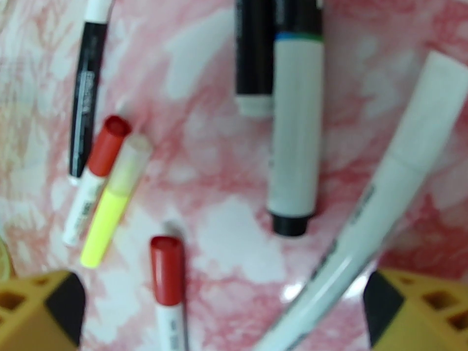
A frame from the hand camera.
Input: If the white cap located at (434, 107) were put where the neon yellow pen located at (111, 205) is and the neon yellow pen located at (111, 205) where the white cap located at (434, 107) is, would the neon yellow pen located at (111, 205) be moving away from the camera?
Output: No.
Input: Suppose a grasp at the current spot misses the white cap located at (434, 107). Seen from the camera, which side of the empty grasp is the white cap located at (434, 107) on, left or right?
Output: Right.
Input: For an observer opposite the camera and looking at it, does the white cap located at (434, 107) appear to the right of the white-barrelled pen located at (361, 233)?
Output: No.
Input: A lid slides in horizontally and hides the red-capped pen located at (167, 273) only after hiding the white-barrelled pen located at (361, 233). From which side of the image does it enter: left or right?
Output: Right.
Input: If the only one of the white-barrelled pen located at (361, 233) and the neon yellow pen located at (111, 205) left unmoved is the one nearest the lens, is the white-barrelled pen located at (361, 233) left unmoved?
Output: Yes.
